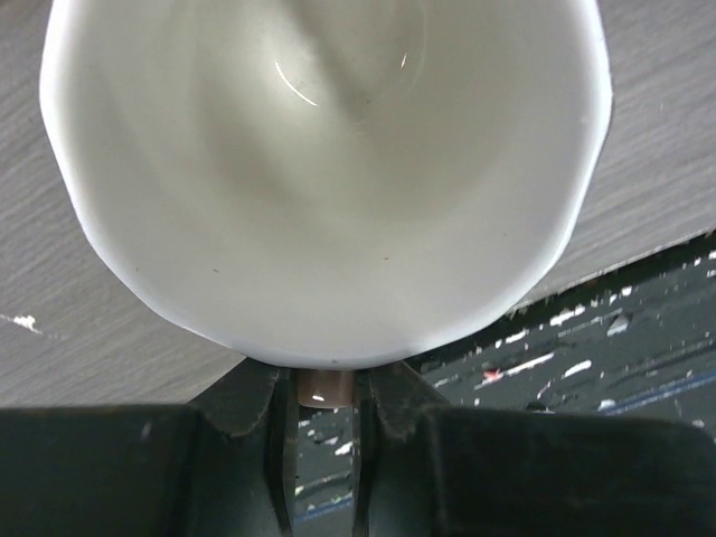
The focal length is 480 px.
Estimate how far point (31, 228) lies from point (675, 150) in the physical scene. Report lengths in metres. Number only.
0.268

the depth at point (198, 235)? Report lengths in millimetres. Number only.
106

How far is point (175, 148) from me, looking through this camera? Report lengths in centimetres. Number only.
10.9

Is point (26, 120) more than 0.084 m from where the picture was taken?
yes

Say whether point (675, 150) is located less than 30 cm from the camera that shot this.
yes

